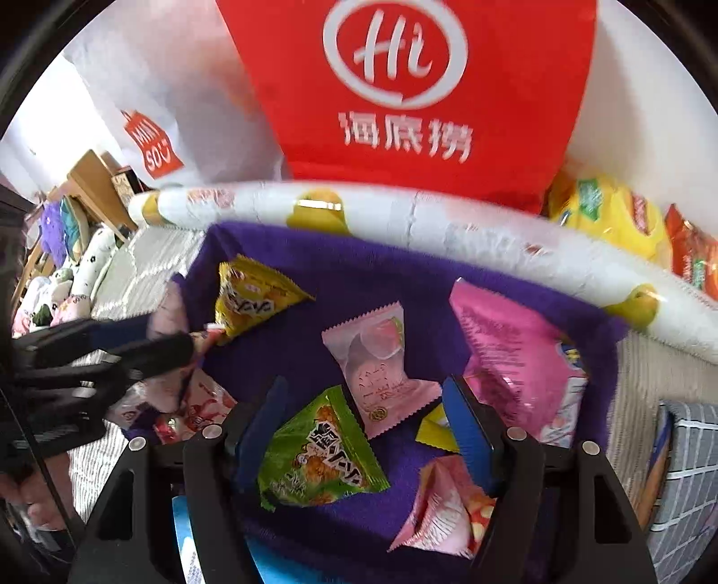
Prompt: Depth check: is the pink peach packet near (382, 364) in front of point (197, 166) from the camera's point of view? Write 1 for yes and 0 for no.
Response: 1

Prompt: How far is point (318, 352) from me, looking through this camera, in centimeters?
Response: 19.1

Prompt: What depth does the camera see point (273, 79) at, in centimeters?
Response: 14.0

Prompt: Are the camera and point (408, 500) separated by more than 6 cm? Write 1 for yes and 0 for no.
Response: 1

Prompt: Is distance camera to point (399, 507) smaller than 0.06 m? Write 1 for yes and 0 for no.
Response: 0

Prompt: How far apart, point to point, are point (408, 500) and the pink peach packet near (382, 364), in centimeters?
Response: 8.9

